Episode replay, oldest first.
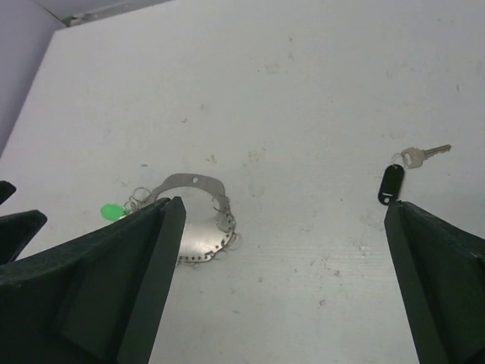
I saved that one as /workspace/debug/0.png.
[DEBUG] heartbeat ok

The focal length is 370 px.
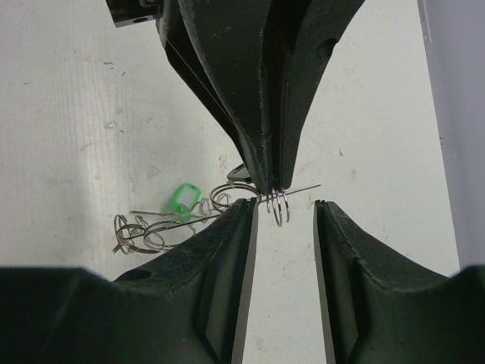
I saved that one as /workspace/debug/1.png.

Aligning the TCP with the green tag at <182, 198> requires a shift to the left.
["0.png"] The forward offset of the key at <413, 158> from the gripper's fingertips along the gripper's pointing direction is 7.2 inches.
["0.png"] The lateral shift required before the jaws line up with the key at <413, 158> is 5.6 inches to the right.
